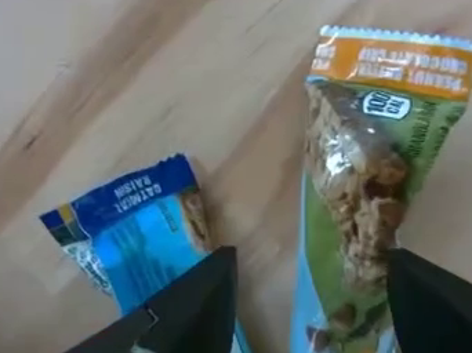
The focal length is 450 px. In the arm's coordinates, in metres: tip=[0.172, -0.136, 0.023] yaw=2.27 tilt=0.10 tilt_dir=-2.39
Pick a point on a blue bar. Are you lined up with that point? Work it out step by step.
Blue bar: pixel (137, 235)
Where the gripper would land: (310, 256)
Error right in the image ≈ -0.046 m
Error up in the image ≈ 0.005 m
Image right, in the arm's axes = (cos(yaw), sin(yaw)) = (cos(2.27), sin(2.27)) = (-0.644, 0.765)
Image up, in the arm's axes = (-sin(yaw), cos(yaw)) = (-0.765, -0.644)
Move = error right × image right + error up × image up = -0.046 × (-0.644, 0.765) + 0.005 × (-0.765, -0.644) = (0.026, -0.038) m
Goal = tip + move = (0.172, -0.136) + (0.026, -0.038) = (0.198, -0.174) m
Length of the move = √(0.026² + (-0.038)²) = 0.046 m
Lined up (within 0.02 m)? 0.046 ≥ 0.02, so no
